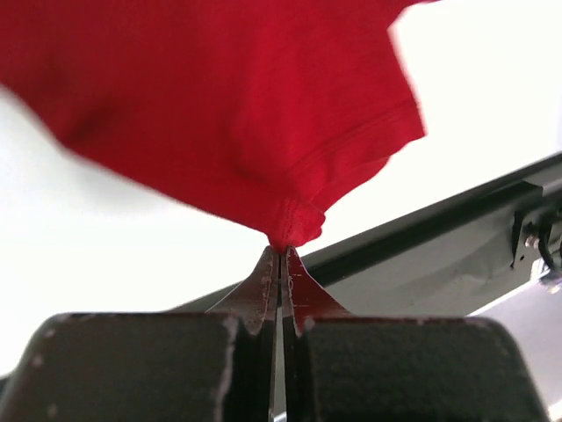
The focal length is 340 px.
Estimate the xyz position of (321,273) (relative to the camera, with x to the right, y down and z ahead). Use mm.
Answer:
(29, 45, 259)

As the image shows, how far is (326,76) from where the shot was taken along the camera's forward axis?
0.18 m

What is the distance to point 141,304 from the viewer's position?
21.0 centimetres

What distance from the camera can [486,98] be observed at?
0.801 ft

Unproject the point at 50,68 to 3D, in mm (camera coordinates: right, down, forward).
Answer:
(-92, -57, 134)

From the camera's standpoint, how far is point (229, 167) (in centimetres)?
17.9

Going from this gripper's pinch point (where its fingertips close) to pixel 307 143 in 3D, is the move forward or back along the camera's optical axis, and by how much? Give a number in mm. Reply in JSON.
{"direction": "forward", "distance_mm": 40}

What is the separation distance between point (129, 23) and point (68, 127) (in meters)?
0.05

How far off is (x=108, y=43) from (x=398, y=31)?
15.4 cm

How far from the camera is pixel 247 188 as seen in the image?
186 mm

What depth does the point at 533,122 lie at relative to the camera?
0.28m

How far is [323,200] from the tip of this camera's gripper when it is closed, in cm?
7.5

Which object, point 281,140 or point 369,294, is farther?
point 369,294

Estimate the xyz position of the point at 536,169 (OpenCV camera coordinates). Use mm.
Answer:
(228, -40, 306)

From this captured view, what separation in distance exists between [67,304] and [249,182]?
0.12m

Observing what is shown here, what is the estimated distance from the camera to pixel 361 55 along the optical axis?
0.593 ft

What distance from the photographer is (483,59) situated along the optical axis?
22.8 centimetres

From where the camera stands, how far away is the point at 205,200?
18.2cm

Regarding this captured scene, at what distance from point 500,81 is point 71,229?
0.29m

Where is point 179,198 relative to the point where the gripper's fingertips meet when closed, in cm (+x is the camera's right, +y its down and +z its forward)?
(-5.3, -2.6, 2.9)

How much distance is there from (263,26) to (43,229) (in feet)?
0.48

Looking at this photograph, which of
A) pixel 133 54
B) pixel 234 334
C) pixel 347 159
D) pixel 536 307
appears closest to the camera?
pixel 234 334

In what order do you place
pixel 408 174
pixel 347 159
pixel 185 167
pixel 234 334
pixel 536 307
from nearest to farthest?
pixel 234 334
pixel 185 167
pixel 347 159
pixel 408 174
pixel 536 307

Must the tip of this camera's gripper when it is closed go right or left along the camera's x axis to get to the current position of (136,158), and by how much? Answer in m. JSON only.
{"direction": "left", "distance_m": 0.068}

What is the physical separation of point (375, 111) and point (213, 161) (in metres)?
0.09

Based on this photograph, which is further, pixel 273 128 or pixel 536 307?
pixel 536 307

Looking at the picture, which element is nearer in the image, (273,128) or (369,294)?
(273,128)
